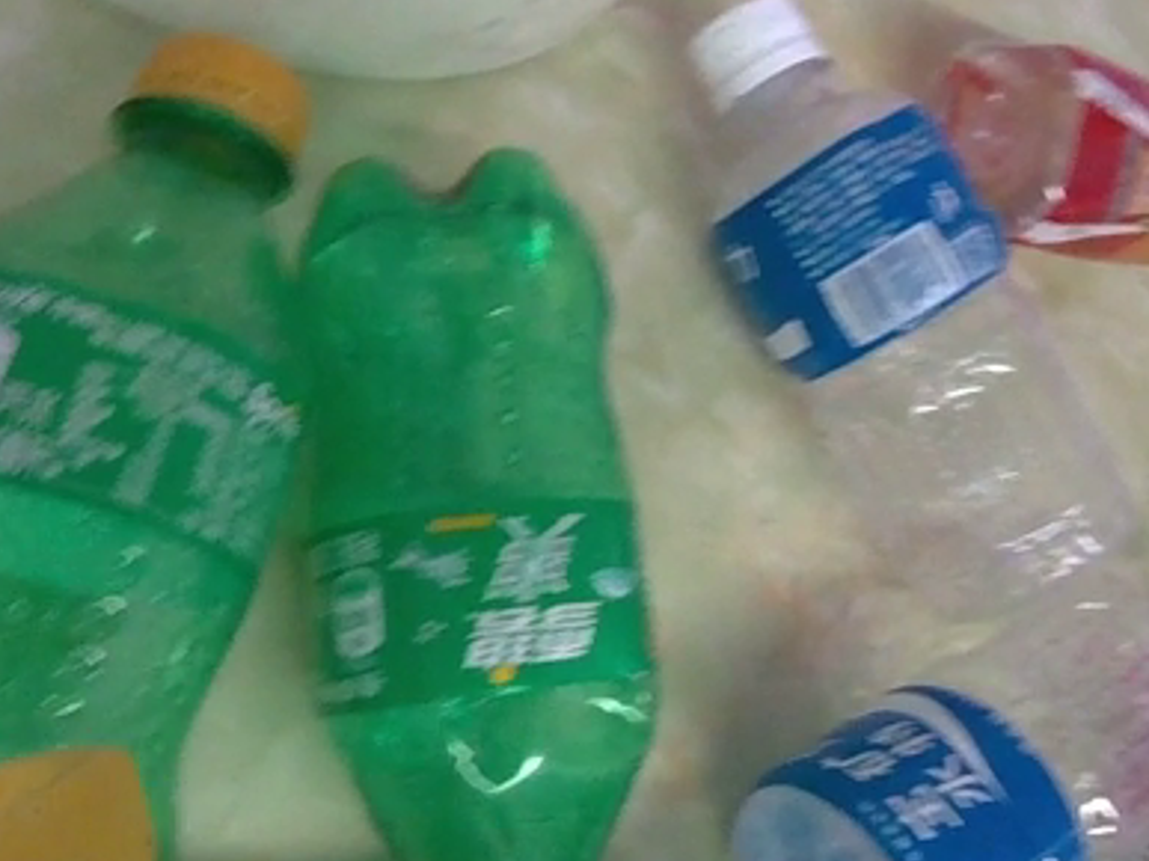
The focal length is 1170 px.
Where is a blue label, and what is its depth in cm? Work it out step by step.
Location: (859, 244)
Endpoints: (749, 314), (962, 179)
Apparent size = sqrt((962 - 749)**2 + (314 - 179)**2) = 252 px
Actual size ~ 6.1 cm
Distance from the camera = focal length * actual size / apparent size = 1170 * 6.1 / 252 = 28.3 cm
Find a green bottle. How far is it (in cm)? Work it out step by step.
Location: (488, 687)
Endpoints: (322, 634), (642, 609)
Apparent size = sqrt((642 - 322)**2 + (634 - 609)**2) = 321 px
Actual size ~ 5.4 cm
Distance from the camera = focal length * actual size / apparent size = 1170 * 5.4 / 321 = 19.7 cm
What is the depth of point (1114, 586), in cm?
28.4
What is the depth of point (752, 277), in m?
0.288
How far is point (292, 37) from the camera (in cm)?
24.3
